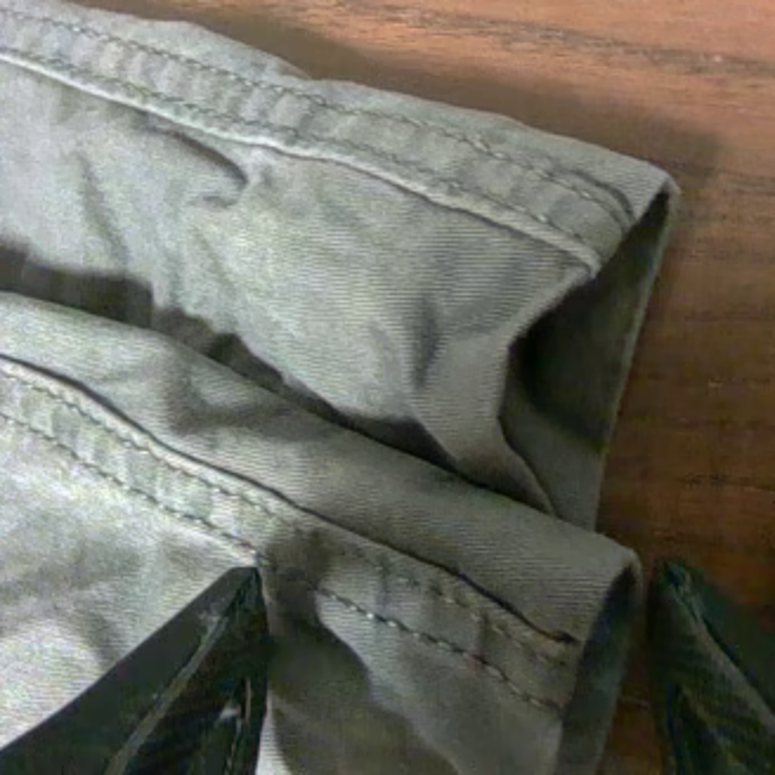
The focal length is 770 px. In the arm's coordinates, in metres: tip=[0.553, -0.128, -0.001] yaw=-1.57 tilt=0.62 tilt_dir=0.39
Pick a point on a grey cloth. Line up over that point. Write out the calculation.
Grey cloth: at (171, 313)
Spot straight below the gripper: (449, 627)
Error right in the image: about -0.044 m
Error up in the image: about 0.042 m
Image right, in the arm's axes = (cos(yaw), sin(yaw)) = (cos(-1.57), sin(-1.57)) = (0.001, -1.000)
Image up, in the arm's axes = (-sin(yaw), cos(yaw)) = (1.000, 0.001)
Move = error right * image right + error up * image up = -0.044 * (0.001, -1.000) + 0.042 * (1.000, 0.001) = (0.042, 0.044) m
Target = tip + move = (0.553, -0.128) + (0.042, 0.044) = (0.595, -0.084) m
Length of the move = sqrt(0.042^2 + 0.044^2) = 0.061 m
Lined up before moving (within 0.02 m)? 0.061 >= 0.02, so no
